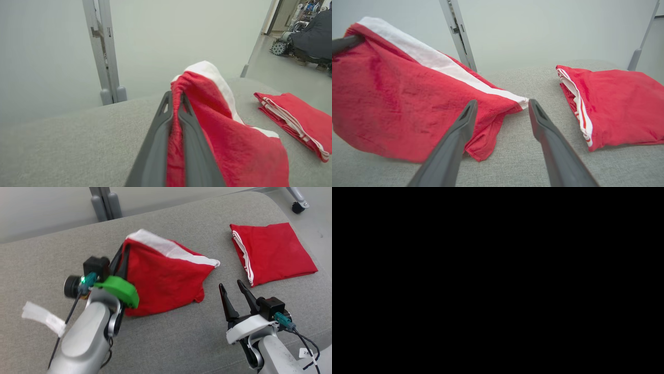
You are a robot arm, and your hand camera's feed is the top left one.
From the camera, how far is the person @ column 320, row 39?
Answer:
It's 1389 millimeters away.
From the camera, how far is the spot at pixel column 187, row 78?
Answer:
It's 104 millimeters away.
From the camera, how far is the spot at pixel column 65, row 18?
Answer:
It's 429 millimeters away.
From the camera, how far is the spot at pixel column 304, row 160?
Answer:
It's 249 millimeters away.
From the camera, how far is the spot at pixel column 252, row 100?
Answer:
It's 405 millimeters away.
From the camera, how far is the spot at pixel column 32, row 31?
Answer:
It's 410 millimeters away.
